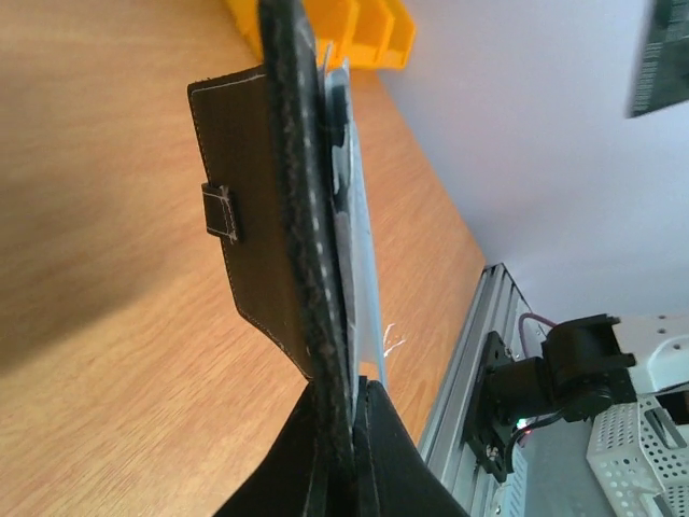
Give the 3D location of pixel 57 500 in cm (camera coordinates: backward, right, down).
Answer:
(-16.8, -11.4, 9.8)

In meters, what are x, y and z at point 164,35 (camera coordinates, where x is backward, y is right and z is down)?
(-0.328, -0.139, -0.173)

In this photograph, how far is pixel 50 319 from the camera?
0.19m

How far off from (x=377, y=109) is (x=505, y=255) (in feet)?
1.15

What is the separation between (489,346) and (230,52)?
449 mm

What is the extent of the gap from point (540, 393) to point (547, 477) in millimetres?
160

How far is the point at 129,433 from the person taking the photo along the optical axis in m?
0.20

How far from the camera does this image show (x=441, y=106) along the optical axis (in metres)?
0.70

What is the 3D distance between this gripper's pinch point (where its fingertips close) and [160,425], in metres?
0.15

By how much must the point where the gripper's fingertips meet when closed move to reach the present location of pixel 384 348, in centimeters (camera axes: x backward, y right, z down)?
(-28.5, 3.9, 5.0)

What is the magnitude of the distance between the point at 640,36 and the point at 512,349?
1.509 feet

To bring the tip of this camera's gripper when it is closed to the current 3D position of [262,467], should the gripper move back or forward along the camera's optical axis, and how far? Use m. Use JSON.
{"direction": "back", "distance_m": 0.036}

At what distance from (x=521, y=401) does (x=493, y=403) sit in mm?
30

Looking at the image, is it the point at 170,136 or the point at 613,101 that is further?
the point at 613,101

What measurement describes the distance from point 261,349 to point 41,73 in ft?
0.68

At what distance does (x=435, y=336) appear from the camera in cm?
46.3

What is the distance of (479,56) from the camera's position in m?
0.65

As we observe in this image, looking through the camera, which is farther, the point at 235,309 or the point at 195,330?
the point at 235,309

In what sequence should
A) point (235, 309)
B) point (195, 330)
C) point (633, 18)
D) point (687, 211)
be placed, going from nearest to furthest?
point (195, 330)
point (235, 309)
point (633, 18)
point (687, 211)

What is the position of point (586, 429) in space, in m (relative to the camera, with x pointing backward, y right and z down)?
(-0.707, 0.415, 0.294)

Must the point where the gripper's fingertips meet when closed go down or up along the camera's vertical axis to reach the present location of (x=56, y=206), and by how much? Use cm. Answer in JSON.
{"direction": "up", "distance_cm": 5.9}

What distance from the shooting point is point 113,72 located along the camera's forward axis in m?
0.28

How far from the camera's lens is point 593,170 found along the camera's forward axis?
0.64 m

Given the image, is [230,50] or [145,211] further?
[230,50]

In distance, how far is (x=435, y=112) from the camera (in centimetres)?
70.5

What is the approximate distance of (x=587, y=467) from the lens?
64.3 cm

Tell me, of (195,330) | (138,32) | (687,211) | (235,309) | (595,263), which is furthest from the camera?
(595,263)
